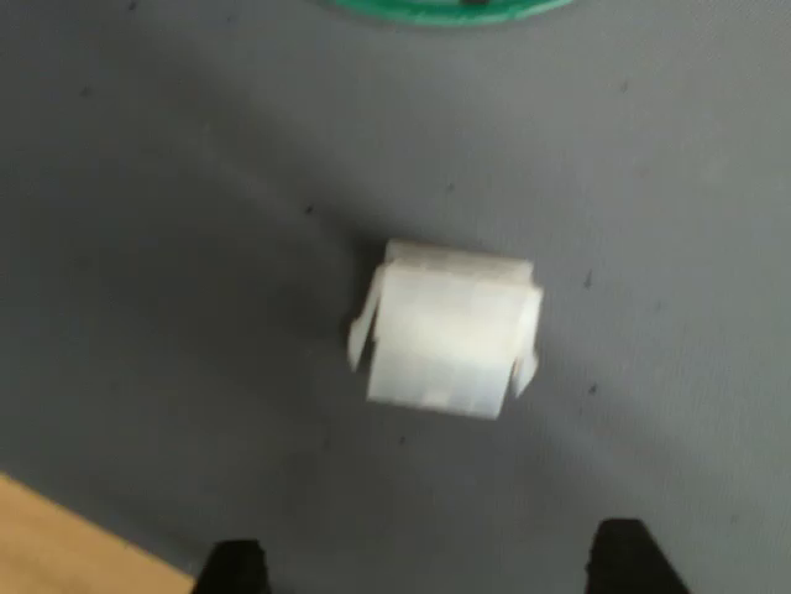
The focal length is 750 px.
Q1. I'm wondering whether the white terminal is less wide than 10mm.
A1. no

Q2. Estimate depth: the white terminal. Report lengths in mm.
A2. 118

